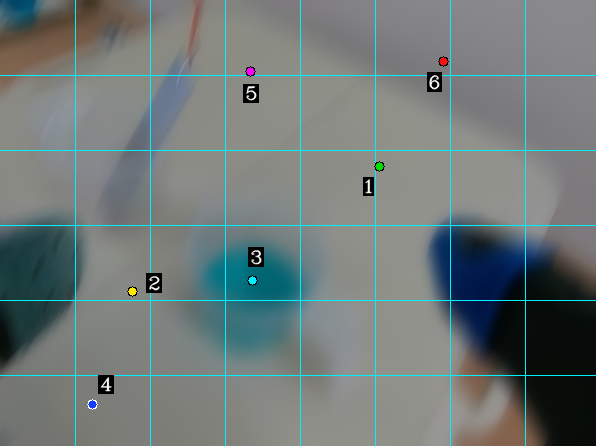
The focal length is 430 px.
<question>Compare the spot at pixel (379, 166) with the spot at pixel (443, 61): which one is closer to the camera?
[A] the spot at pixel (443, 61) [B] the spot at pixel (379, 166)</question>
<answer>[B] the spot at pixel (379, 166)</answer>
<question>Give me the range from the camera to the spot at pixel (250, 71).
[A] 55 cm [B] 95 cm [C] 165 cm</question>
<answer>[A] 55 cm</answer>
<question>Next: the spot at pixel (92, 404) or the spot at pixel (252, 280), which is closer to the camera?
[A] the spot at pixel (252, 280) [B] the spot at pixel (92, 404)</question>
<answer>[B] the spot at pixel (92, 404)</answer>
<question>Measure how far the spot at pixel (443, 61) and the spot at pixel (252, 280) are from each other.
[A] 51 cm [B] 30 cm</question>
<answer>[A] 51 cm</answer>
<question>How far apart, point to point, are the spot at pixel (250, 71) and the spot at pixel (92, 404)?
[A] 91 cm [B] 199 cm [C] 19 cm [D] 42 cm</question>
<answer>[D] 42 cm</answer>
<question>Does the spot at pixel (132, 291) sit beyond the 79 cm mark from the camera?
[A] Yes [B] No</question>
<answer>[B] No</answer>
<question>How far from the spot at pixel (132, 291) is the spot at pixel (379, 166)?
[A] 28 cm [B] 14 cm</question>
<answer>[A] 28 cm</answer>
